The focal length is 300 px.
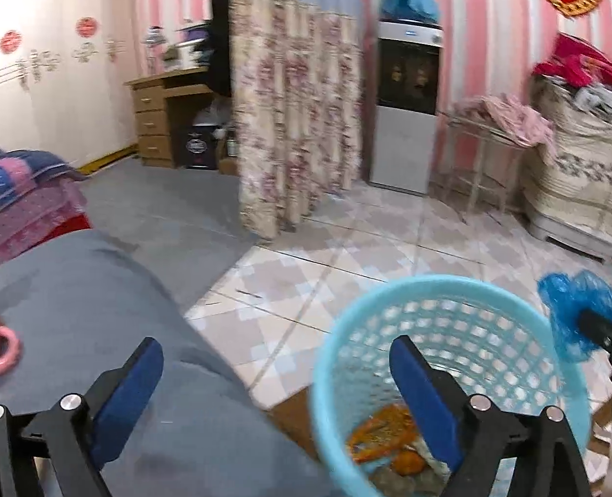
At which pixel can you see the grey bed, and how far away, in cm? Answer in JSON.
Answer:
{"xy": [177, 437], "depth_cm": 15.1}

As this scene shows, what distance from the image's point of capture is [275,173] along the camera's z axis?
3.479 ft

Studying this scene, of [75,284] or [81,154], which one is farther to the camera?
[81,154]

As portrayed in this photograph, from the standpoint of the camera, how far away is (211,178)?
1.86m

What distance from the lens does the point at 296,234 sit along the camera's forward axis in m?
1.30

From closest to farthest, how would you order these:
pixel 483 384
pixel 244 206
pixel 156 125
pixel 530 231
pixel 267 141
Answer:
pixel 483 384 → pixel 267 141 → pixel 244 206 → pixel 530 231 → pixel 156 125

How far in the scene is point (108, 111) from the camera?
213.5cm

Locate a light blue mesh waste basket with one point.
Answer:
(373, 334)

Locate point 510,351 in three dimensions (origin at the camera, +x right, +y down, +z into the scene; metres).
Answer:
(0.224, 0.107, 0.258)

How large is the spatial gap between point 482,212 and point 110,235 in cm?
206.0

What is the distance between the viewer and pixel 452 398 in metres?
0.07

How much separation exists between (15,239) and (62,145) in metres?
1.67

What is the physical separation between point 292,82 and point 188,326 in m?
0.96

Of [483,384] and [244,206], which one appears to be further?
[244,206]

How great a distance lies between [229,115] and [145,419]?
78.70 inches

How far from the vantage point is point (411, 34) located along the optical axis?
125.3 centimetres

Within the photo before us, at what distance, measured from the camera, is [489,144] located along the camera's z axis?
157.0 cm

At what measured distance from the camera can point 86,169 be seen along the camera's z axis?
211.0 cm

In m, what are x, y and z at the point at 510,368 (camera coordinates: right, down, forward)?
(0.229, 0.127, 0.257)
